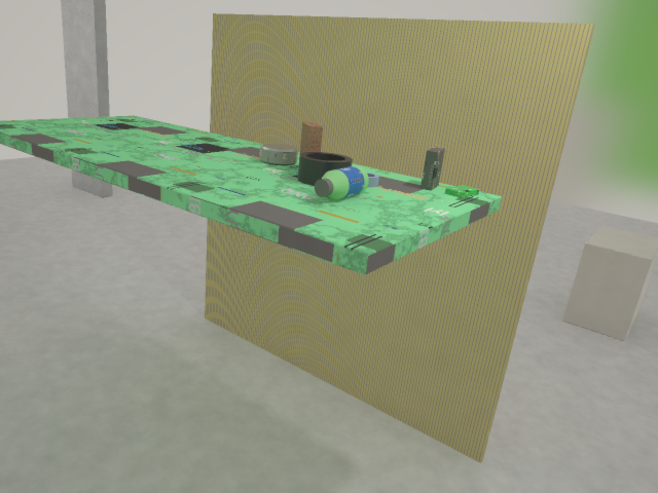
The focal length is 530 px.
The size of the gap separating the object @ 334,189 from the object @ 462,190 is 176 millimeters.
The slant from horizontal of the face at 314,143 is 90°.
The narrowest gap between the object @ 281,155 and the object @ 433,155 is 283 millimeters.
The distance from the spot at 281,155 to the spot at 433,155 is 320 millimeters.
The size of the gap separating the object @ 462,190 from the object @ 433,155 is 26 millimeters.
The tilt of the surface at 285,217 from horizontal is 0°.
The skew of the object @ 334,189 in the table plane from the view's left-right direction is 56°.
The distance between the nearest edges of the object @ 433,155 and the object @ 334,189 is 154 millimeters.
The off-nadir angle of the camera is 70°.
